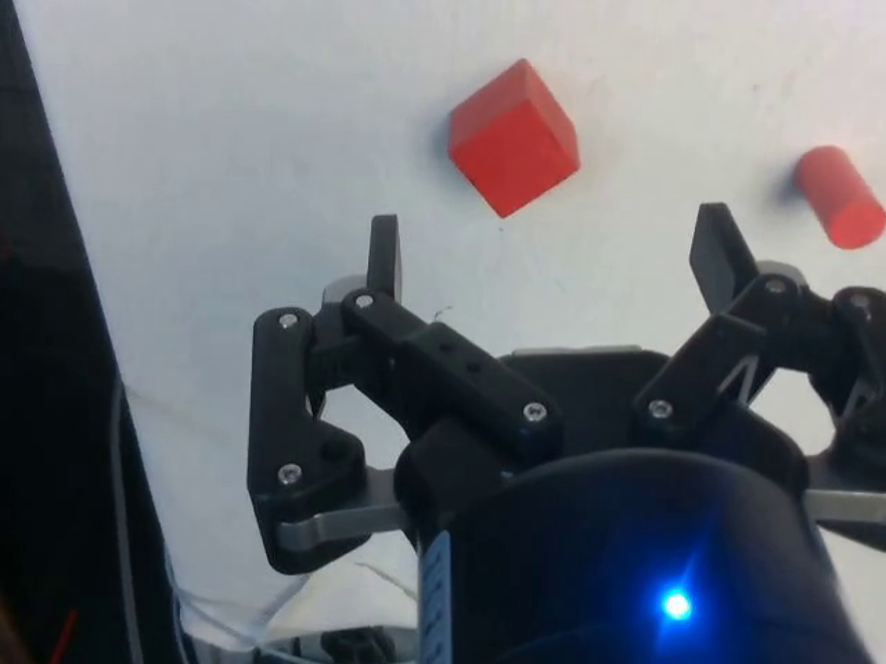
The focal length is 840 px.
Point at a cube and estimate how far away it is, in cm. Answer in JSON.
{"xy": [512, 134], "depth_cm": 41.2}
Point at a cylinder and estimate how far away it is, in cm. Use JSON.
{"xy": [839, 195], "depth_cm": 42.9}
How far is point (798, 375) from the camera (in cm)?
56.3
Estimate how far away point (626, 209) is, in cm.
49.4
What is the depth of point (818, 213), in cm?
44.1
